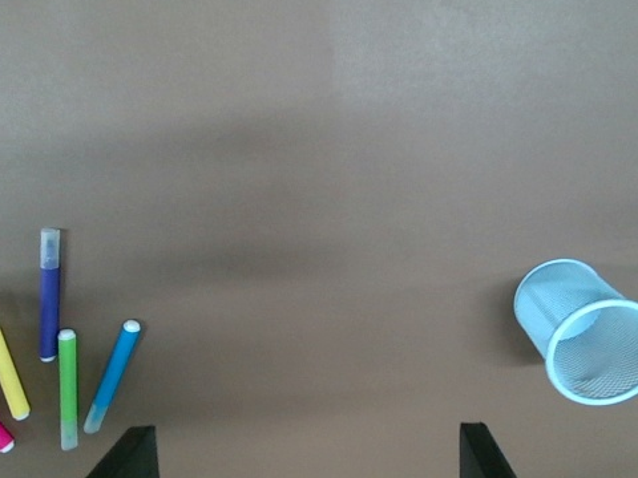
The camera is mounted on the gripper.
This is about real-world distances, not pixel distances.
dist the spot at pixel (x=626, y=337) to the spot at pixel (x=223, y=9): 0.422 meters
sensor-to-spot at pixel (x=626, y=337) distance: 0.410 meters
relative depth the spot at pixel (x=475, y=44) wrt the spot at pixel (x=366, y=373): -0.088 meters
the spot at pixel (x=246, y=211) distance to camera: 0.458 meters
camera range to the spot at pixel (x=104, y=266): 0.481 meters
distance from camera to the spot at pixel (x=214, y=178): 0.452 meters
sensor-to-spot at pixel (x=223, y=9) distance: 0.413 meters
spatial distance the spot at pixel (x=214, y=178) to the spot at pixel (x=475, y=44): 0.243 meters
